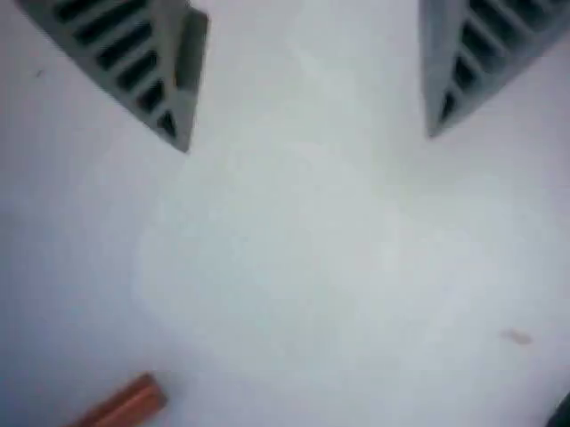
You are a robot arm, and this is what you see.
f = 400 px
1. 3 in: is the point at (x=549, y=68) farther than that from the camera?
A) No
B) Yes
B
